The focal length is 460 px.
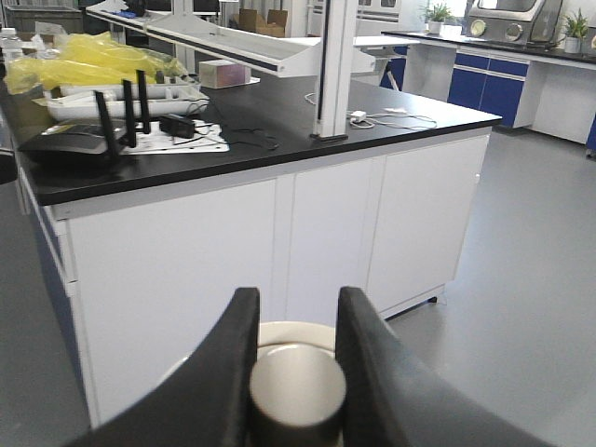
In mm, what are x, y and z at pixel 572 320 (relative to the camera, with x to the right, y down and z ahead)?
(1108, 452, 1875)

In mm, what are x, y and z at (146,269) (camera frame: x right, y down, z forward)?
(-348, 140, 1064)

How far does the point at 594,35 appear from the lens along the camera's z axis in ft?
12.475

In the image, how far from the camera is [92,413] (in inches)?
45.32

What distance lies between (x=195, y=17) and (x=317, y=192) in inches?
46.68

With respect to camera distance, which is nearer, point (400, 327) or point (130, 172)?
point (130, 172)

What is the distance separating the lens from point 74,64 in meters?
1.455

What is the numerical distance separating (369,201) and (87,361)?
87.0cm

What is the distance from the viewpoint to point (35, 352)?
1551 millimetres

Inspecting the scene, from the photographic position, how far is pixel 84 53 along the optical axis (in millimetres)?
1557

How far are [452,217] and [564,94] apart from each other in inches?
127.94

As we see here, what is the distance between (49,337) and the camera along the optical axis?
1.622m

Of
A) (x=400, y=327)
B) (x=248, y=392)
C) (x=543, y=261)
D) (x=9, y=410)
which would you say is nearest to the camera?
(x=248, y=392)

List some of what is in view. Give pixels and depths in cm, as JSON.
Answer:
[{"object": "black-topped white worktop", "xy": [280, 122], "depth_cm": 141.6}]

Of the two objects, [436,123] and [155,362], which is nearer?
[155,362]

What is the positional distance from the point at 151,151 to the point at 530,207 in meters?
2.549

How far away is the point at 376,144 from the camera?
4.314 ft

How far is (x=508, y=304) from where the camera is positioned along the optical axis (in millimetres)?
1950
